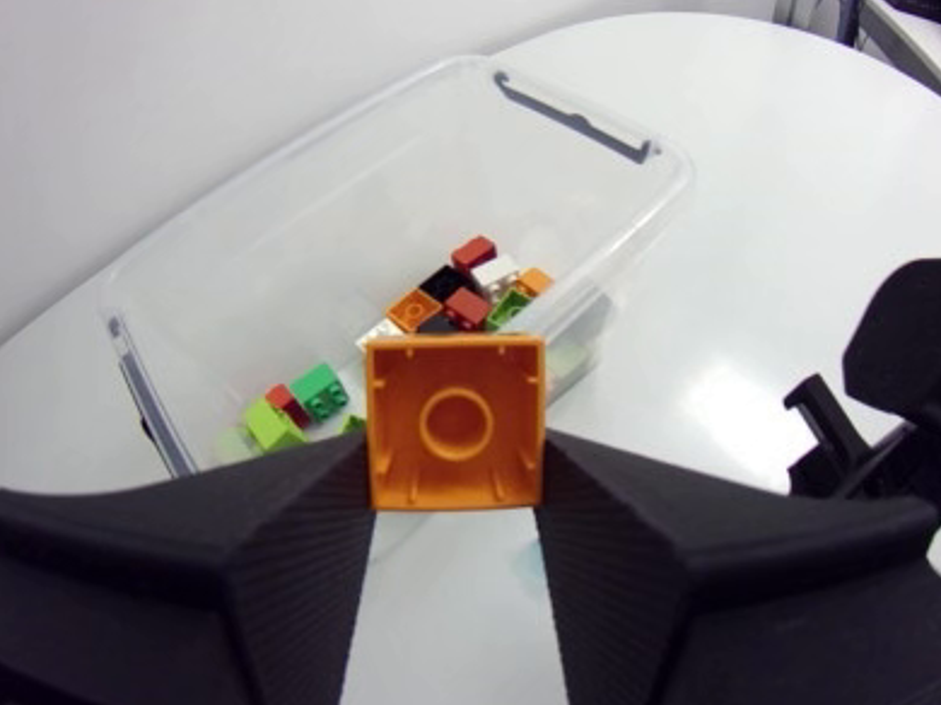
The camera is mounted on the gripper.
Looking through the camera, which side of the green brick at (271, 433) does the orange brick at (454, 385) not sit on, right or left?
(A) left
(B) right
(A) left
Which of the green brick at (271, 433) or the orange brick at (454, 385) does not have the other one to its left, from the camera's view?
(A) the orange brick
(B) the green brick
(B) the green brick
